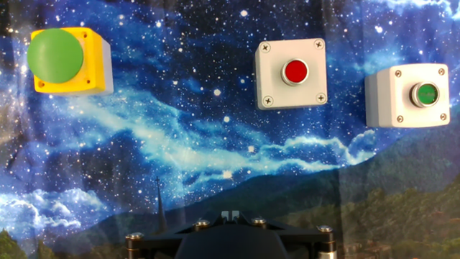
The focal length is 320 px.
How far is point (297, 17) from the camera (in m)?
0.447
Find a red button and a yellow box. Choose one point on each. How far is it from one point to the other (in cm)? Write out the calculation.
Red button: at (295, 69), depth ~ 35.4 cm
Yellow box: at (91, 82), depth ~ 37.8 cm
Offset in the image plane ~ 23.2 cm
Depth offset = 37.8 - 35.4 = 2.4 cm
Distance = sqrt(offset in the image plane**2 + depth offset**2) = sqrt(23.2**2 + 2.4**2) = 23.3 cm
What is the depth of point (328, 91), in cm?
45.1
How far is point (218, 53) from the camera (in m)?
0.445
